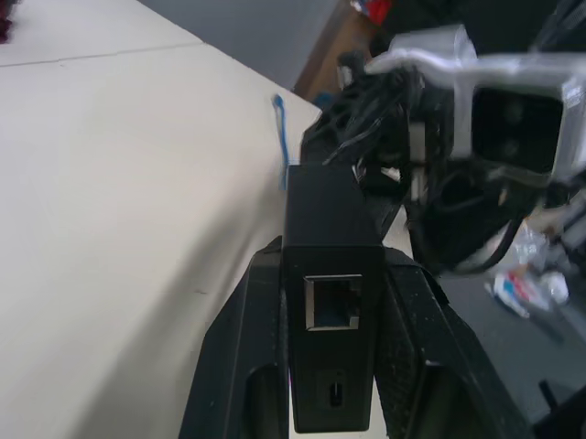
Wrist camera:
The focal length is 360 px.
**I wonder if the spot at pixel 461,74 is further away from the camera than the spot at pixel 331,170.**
Yep.

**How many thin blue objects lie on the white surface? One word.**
One

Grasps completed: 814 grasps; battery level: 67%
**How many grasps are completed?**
814 grasps

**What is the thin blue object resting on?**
The thin blue object is on the white surface.

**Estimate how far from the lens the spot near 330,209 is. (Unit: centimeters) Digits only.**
8.5

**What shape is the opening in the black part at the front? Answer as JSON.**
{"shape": "square"}

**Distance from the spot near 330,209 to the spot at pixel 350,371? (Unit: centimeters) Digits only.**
3.7

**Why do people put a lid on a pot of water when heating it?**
A lid traps heat and steam, so the water boils sooner.

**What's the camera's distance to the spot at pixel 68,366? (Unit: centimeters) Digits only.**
14.4

